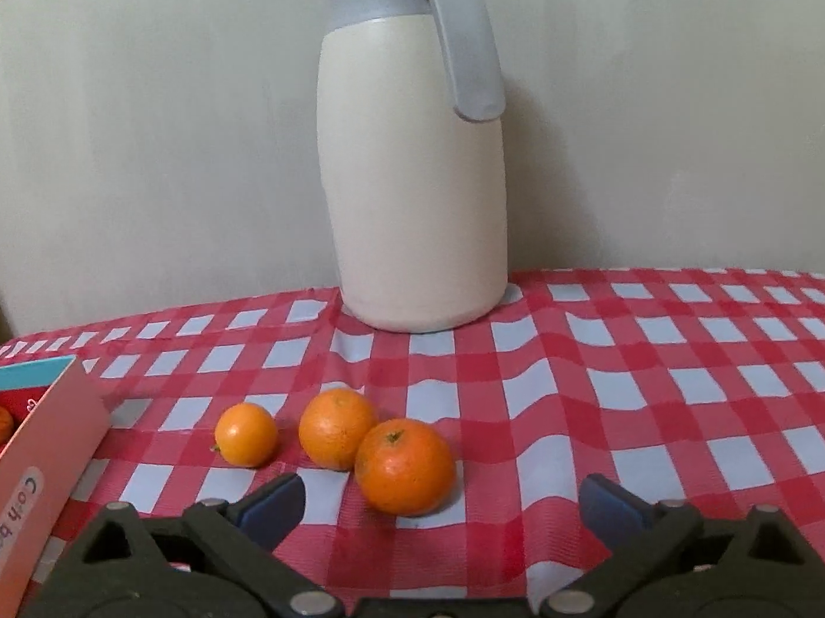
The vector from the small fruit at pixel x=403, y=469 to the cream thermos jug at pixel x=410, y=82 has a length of 20.2 cm.
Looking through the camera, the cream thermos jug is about 20.4 cm away.
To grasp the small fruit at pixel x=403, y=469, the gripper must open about 4.0 cm.
